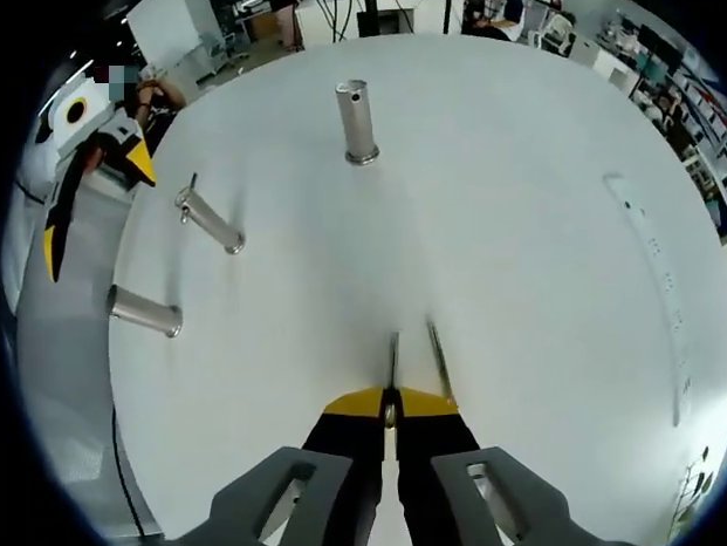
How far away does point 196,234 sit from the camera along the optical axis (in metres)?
0.176

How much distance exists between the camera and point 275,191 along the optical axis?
17.7 cm

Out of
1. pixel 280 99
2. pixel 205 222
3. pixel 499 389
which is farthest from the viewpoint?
pixel 280 99

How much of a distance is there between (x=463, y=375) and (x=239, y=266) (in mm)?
156

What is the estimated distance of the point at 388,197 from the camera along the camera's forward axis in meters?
0.160

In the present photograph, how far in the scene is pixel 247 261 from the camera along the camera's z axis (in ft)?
0.516

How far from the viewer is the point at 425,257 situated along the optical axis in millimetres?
141

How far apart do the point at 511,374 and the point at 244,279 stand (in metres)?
0.173

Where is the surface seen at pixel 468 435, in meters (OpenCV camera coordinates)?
(0.034, 0.053, 0.063)

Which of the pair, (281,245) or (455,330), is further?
(281,245)

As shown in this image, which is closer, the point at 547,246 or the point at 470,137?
the point at 547,246

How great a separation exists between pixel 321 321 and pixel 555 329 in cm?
14.0

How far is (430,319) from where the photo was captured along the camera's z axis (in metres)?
0.128

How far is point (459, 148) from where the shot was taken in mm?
171

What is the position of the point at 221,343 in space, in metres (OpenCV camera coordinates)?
(-0.093, 0.045, 0.138)

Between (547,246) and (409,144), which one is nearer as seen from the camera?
(547,246)

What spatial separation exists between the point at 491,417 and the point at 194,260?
230mm

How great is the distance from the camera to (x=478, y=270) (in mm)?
134

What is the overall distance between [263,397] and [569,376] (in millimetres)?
184

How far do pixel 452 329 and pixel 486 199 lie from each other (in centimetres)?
9.3

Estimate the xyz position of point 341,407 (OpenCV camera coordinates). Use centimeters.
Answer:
(-1.0, 5.4, 9.0)

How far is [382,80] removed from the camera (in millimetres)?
227

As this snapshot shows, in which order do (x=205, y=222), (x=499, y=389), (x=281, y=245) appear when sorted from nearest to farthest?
(x=499, y=389), (x=205, y=222), (x=281, y=245)
